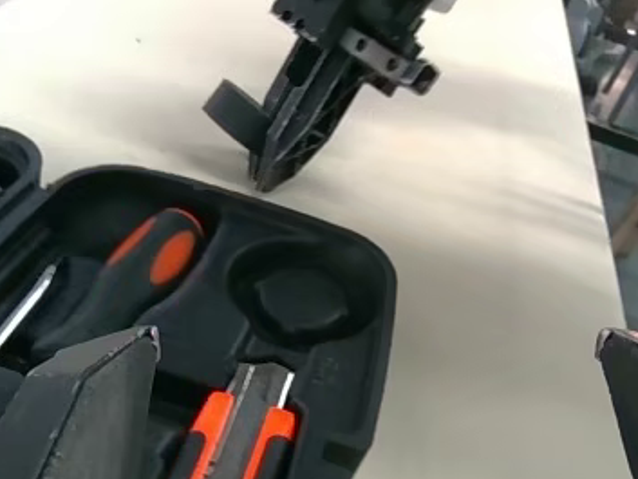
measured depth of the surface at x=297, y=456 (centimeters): 19.9
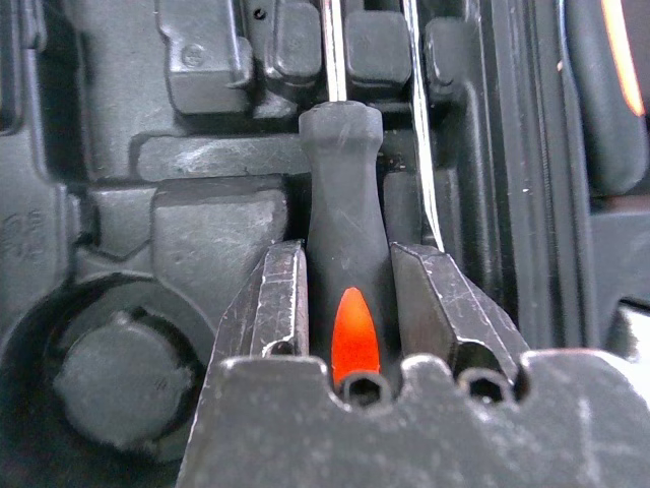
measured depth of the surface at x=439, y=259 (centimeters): 8.2
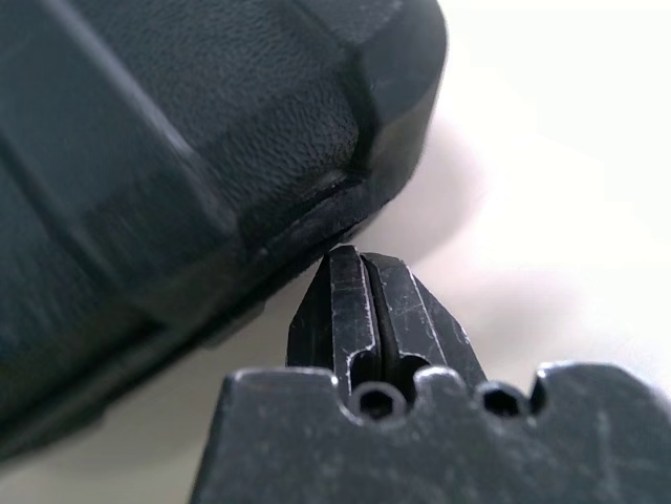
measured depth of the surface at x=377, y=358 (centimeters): 6.5
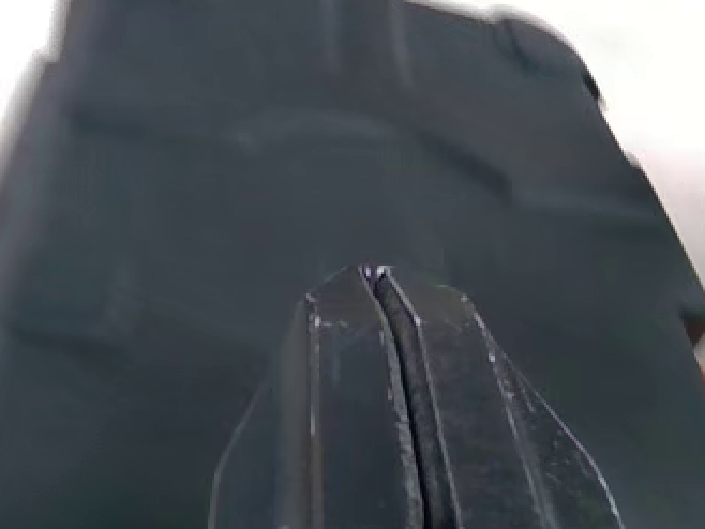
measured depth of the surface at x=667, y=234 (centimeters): 17.9
